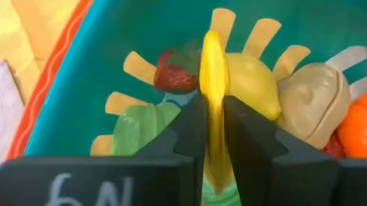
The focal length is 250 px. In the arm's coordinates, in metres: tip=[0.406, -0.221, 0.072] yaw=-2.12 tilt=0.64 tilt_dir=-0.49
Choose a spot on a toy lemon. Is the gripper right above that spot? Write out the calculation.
Toy lemon: at (252, 83)
Spot straight below the gripper: (213, 112)
Offset right in the image ≈ 0.025 m
Offset up in the image ≈ 0.020 m
Image right, in the arm's axes = (cos(yaw), sin(yaw)) = (cos(-2.12), sin(-2.12)) = (-0.522, -0.853)
Image up, in the arm's axes = (-sin(yaw), cos(yaw)) = (0.853, -0.522)
Move = offset right × image right + offset up × image up = 0.025 × (-0.522, -0.853) + 0.020 × (0.853, -0.522) = (0.004, -0.032) m
Goal = tip + move = (0.406, -0.221) + (0.004, -0.032) = (0.410, -0.253) m
Length of the move = √(0.004² + (-0.032)²) = 0.032 m
Lined up (within 0.02 m)? 0.032 ≥ 0.02, so no
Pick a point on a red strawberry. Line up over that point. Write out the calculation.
Red strawberry: at (174, 76)
Spot straight below the gripper: (213, 112)
Offset right in the image ≈ -0.023 m
Offset up in the image ≈ 0.029 m
Image right, in the arm's axes = (cos(yaw), sin(yaw)) = (cos(-2.12), sin(-2.12)) = (-0.522, -0.853)
Image up, in the arm's axes = (-sin(yaw), cos(yaw)) = (0.853, -0.522)
Move = offset right × image right + offset up × image up = -0.023 × (-0.522, -0.853) + 0.029 × (0.853, -0.522) = (0.037, 0.004) m
Goal = tip + move = (0.406, -0.221) + (0.037, 0.004) = (0.443, -0.217) m
Length of the move = √(0.037² + 0.004²) = 0.037 m
Lined up before moving (within 0.02 m)? 0.037 ≥ 0.02, so no
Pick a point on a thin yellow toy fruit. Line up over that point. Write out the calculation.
Thin yellow toy fruit: at (212, 79)
Spot straight below the gripper: (213, 112)
Offset right in the image ≈ -0.001 m
Offset up in the image ≈ 0.013 m
Image right, in the arm's axes = (cos(yaw), sin(yaw)) = (cos(-2.12), sin(-2.12)) = (-0.522, -0.853)
Image up, in the arm's axes = (-sin(yaw), cos(yaw)) = (0.853, -0.522)
Move = offset right × image right + offset up × image up = -0.001 × (-0.522, -0.853) + 0.013 × (0.853, -0.522) = (0.012, -0.006) m
Goal = tip + move = (0.406, -0.221) + (0.012, -0.006) = (0.418, -0.227) m
Length of the move = √(0.012² + (-0.006)²) = 0.013 m
Lined up before moving (within 0.02 m)? 0.013 < 0.02, so yes
